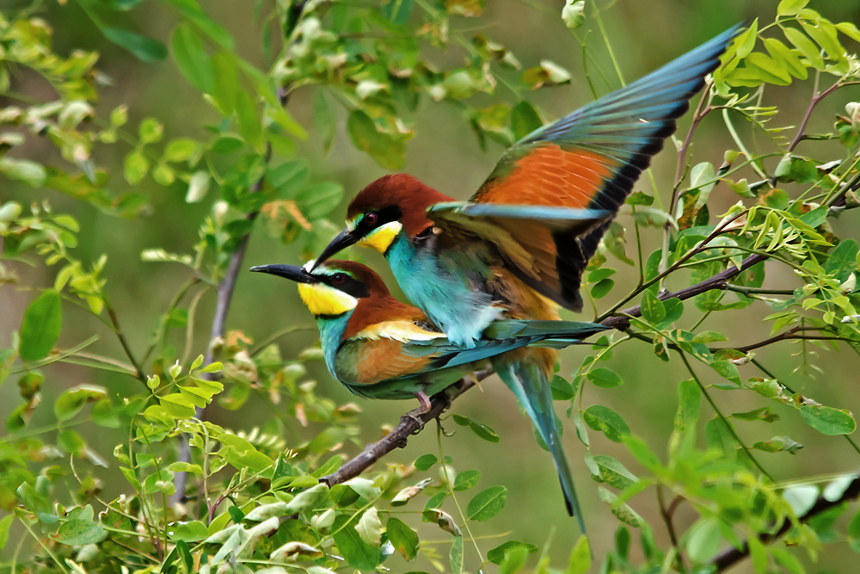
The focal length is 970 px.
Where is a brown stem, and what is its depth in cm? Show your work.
Position in the image: (222, 315)
Edges: (170, 501), (284, 91)
Span in the image = √((284 - 170)² + (501 - 91)²) = 426 px
Actual span ≈ 28.8 cm
Depth = focal length × actual span / span in the image = 970 × 28.8 / 426 = 65.6 cm
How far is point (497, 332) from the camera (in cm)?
57.4
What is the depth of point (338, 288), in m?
0.695
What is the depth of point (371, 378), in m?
0.654
